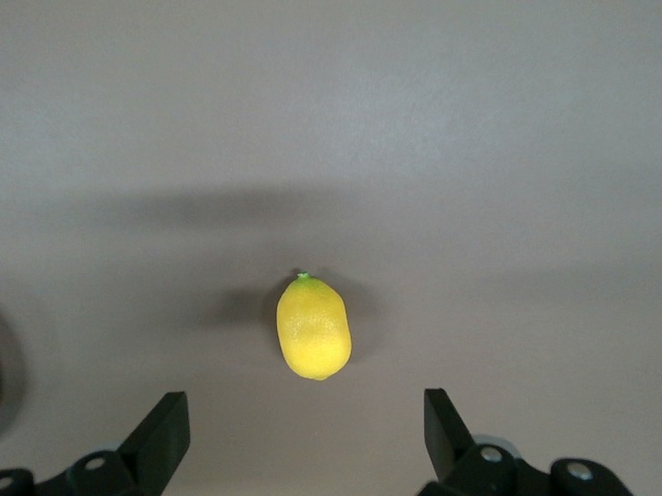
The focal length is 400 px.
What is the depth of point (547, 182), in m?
0.345
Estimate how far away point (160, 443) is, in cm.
12.5
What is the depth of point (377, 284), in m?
0.364
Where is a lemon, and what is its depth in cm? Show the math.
Location: (311, 315)
Endpoints: (302, 272), (322, 380)
Span in pixels = √((322 − 302)² + (380 − 272)²) = 110 px
Real span ≈ 9.2 cm
Depth = focal length × real span / span in pixels = 400 × 9.2 / 110 = 33.5 cm
